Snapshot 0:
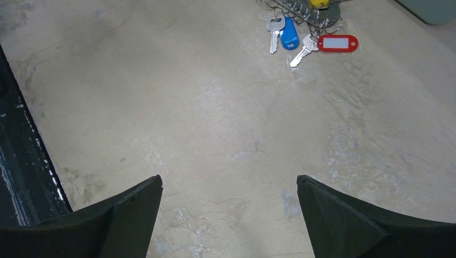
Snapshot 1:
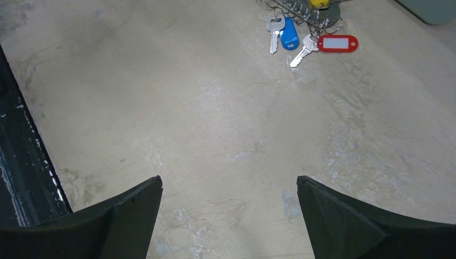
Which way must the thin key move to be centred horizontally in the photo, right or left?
left

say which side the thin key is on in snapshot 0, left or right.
right

